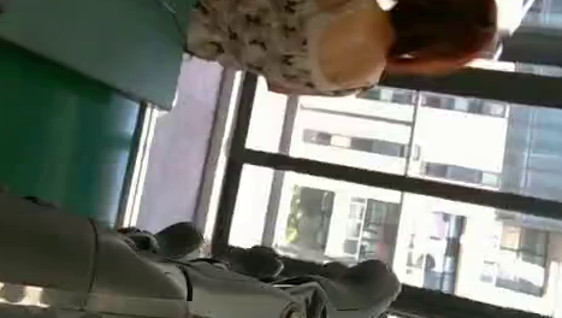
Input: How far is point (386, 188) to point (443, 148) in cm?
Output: Approximately 32 cm.
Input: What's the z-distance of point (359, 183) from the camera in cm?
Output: That's 254 cm.
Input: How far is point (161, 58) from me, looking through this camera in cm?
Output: Roughly 71 cm.
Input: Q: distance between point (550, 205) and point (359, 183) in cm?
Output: About 82 cm.
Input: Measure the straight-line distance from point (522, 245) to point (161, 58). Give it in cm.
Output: 205 cm
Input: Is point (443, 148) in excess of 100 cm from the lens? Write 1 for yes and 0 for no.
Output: 1
